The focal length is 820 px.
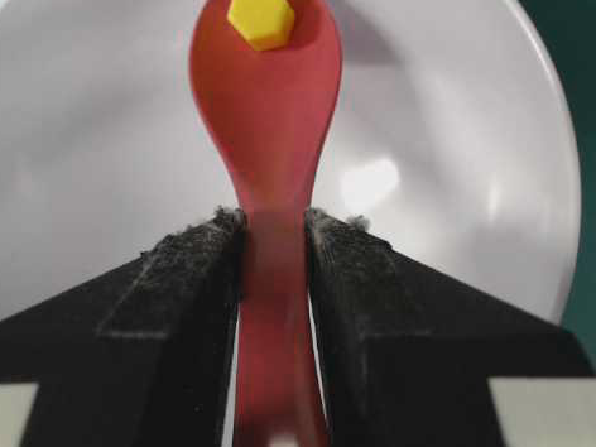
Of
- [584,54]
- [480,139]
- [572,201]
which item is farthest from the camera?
[584,54]

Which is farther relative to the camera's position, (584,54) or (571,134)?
(584,54)

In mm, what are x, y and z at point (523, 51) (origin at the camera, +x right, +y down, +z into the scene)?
(48, -36, 173)

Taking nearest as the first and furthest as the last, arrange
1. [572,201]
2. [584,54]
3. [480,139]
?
[572,201] < [480,139] < [584,54]

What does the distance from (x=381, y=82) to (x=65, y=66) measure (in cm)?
8.4

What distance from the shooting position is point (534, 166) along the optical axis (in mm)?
179

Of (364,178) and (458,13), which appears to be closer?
(458,13)

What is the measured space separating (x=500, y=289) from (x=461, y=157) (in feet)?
0.120

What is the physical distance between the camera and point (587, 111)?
0.235 meters

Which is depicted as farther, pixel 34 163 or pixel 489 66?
pixel 34 163

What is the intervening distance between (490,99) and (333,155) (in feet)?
0.191

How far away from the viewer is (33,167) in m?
0.219

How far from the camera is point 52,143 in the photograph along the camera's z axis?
0.221 m

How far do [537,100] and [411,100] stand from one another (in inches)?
1.92

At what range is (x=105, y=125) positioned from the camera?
0.230 meters

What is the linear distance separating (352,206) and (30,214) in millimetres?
89

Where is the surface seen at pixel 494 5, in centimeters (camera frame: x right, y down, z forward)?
(4.2, -4.7, 17.6)

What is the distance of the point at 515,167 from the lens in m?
0.186

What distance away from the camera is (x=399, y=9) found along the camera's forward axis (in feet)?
0.647

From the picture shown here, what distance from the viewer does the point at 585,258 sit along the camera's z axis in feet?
0.773

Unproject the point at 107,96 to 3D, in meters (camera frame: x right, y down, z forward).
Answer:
(-0.053, -0.035, 0.226)

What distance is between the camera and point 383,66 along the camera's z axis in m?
0.218
